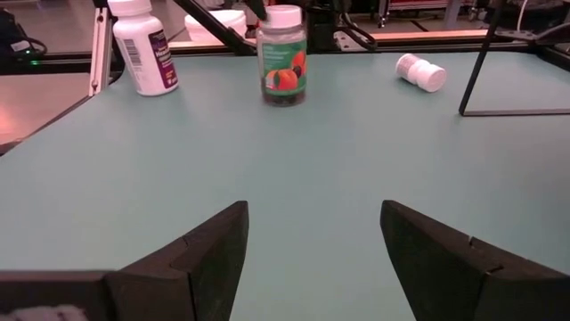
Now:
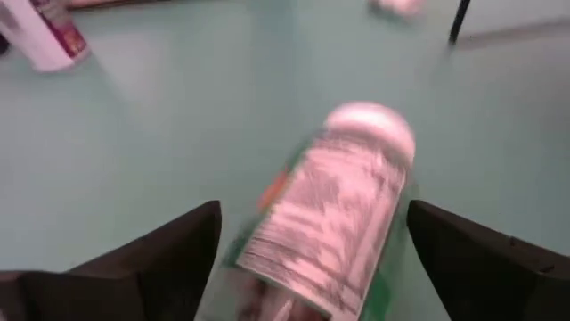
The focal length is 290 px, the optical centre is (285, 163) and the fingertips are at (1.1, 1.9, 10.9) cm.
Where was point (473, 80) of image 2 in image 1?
[473, 143]
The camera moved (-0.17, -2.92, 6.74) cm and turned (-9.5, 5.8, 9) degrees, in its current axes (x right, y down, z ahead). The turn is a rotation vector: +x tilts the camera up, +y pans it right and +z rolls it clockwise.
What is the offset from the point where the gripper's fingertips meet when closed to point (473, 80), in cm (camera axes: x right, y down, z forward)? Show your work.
In image 1: (473, 143)
Lens distortion: small
Without the rotation = (473, 143) rotated by (9.5, -5.8, -9) degrees = (430, 70)
Disparity in x = 430 - 473 = -43 px
Pixels from centre = 430 - 285 = 145 px
Depth = (focal length * move right - pixels from centre * move ahead) / disparity = (290 * (-0.17) - 145 * 6.74) / (-43) = (-49.3 - 977.3) / (-43) = -1026.6 / (-43) = 23.9 cm
Right of the camera = (x - centre x) * depth / focal length = (473 - 285) * 23.9 / 290 = 15.5 cm
Down from the camera = (y - centre y) * depth / focal length = (80 - 163) * 23.9 / 290 = -6.8 cm
From the fingertips = (right, down, depth) - fingertips = (15.5, -6.8, 23.9) - (1.1, 1.9, 10.9) = (14.4, -8.7, 13.0) cm
Between the fingers? no
